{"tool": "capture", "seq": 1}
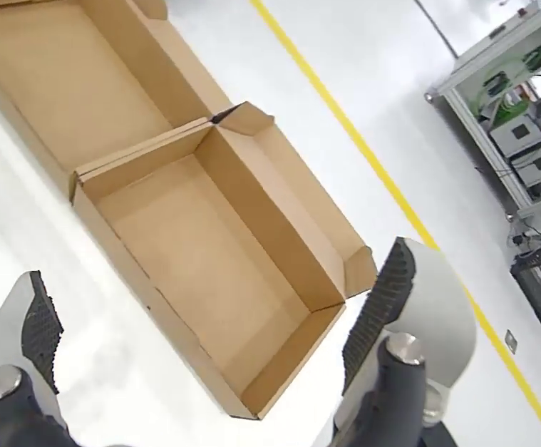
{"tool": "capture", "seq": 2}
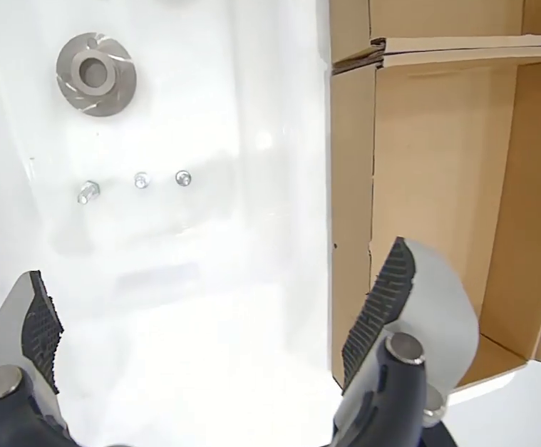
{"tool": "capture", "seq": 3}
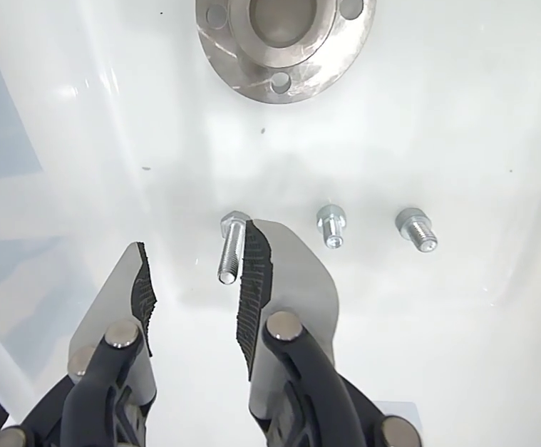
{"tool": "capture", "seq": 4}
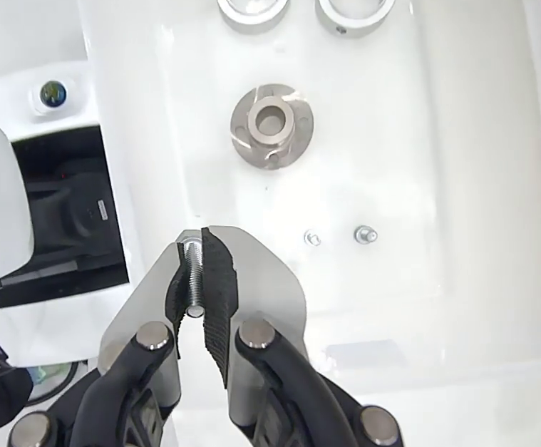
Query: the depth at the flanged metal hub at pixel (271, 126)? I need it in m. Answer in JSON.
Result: {"result_m": 0.23}
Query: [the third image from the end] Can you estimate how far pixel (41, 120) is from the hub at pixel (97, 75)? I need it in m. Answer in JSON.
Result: {"result_m": 0.06}
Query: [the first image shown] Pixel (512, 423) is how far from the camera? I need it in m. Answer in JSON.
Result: {"result_m": 1.97}
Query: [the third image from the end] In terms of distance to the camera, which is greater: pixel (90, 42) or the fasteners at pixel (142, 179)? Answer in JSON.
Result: {"result": "fasteners at pixel (142, 179)"}
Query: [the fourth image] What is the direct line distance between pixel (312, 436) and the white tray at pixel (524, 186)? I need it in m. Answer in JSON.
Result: {"result_m": 0.26}
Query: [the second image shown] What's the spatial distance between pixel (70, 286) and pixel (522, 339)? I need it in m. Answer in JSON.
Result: {"result_m": 0.48}
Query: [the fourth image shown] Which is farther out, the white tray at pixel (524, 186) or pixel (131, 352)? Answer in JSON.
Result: {"result": "white tray at pixel (524, 186)"}
